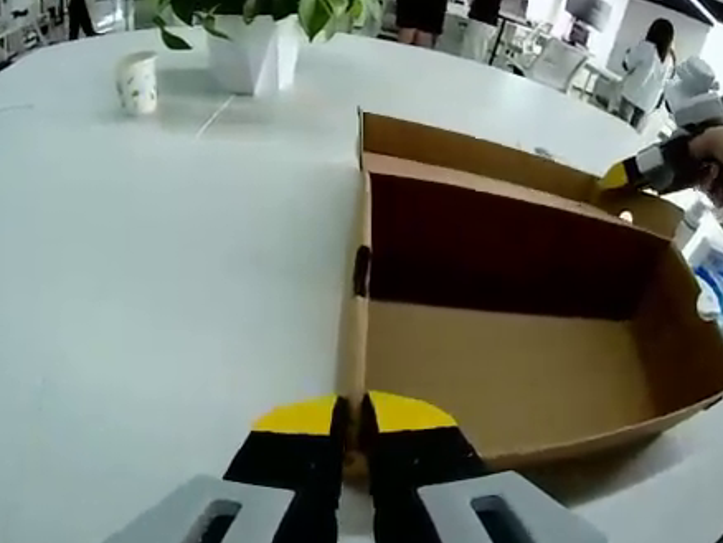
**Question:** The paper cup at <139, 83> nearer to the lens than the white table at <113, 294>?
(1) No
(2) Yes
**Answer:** (1)

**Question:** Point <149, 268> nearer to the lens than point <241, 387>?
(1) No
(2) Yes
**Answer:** (1)

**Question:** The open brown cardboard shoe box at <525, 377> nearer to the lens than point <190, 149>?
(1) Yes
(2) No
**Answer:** (1)

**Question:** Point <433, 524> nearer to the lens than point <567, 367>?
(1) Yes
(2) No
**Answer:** (1)

